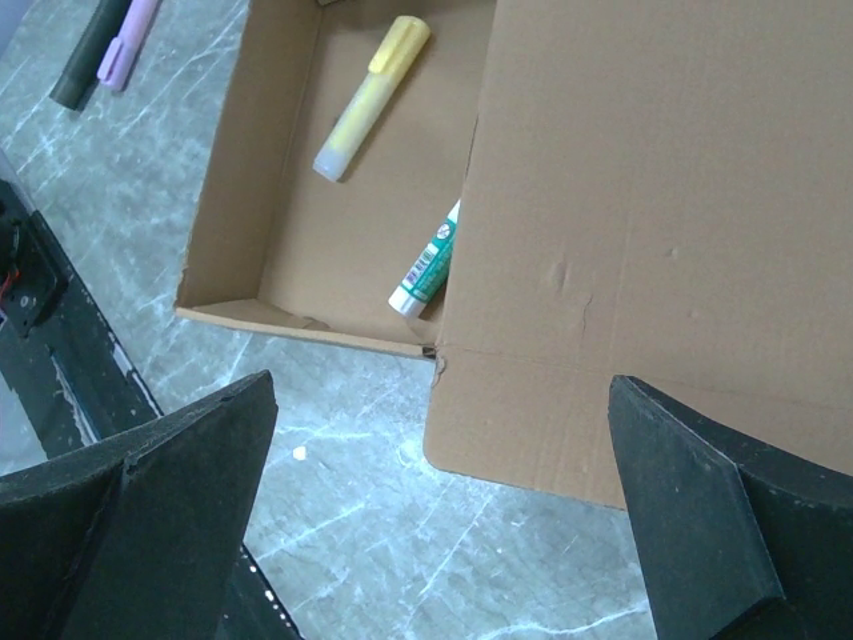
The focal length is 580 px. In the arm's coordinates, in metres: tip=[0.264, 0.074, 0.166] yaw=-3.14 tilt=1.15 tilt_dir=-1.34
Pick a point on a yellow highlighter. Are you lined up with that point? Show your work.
Yellow highlighter: pixel (408, 34)
Spot straight below the gripper: (558, 412)
Gap right in the picture ≈ -0.104 m
Gap up in the picture ≈ 0.242 m
Picture right, in the arm's axes = (cos(yaw), sin(yaw)) = (cos(-3.14), sin(-3.14)) = (-1.000, -0.002)
Picture up, in the arm's axes = (-sin(yaw), cos(yaw)) = (0.002, -1.000)
Move = gap right × picture right + gap up × picture up = -0.104 × (-1.000, -0.002) + 0.242 × (0.002, -1.000) = (0.104, -0.242) m
Goal = tip + move = (0.264, 0.074) + (0.104, -0.242) = (0.368, -0.168) m
Length of the move = √(0.104² + (-0.242)²) = 0.263 m
Lined up (within 0.02 m)? 0.263 ≥ 0.02, so no
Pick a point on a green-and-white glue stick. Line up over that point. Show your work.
Green-and-white glue stick: pixel (423, 280)
Spot straight below the gripper: (558, 412)
Gap right in the picture ≈ -0.090 m
Gap up in the picture ≈ 0.077 m
Picture right, in the arm's axes = (cos(yaw), sin(yaw)) = (cos(-3.14), sin(-3.14)) = (-1.000, -0.002)
Picture up, in the arm's axes = (-sin(yaw), cos(yaw)) = (0.002, -1.000)
Move = gap right × picture right + gap up × picture up = -0.090 × (-1.000, -0.002) + 0.077 × (0.002, -1.000) = (0.090, -0.077) m
Goal = tip + move = (0.264, 0.074) + (0.090, -0.077) = (0.354, -0.003) m
Length of the move = √(0.090² + (-0.077)²) = 0.118 m
Lined up before the move (within 0.02 m)? 0.118 ≥ 0.02, so no
